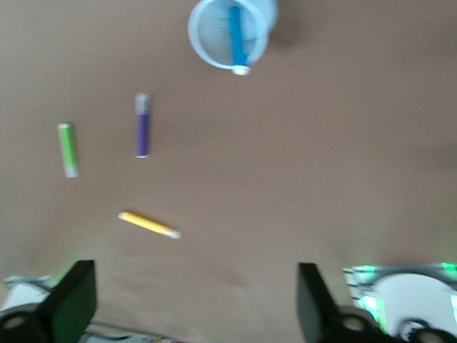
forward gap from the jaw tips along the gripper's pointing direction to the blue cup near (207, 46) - 335 mm
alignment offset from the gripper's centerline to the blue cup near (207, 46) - left by 8 mm, up by 135 mm
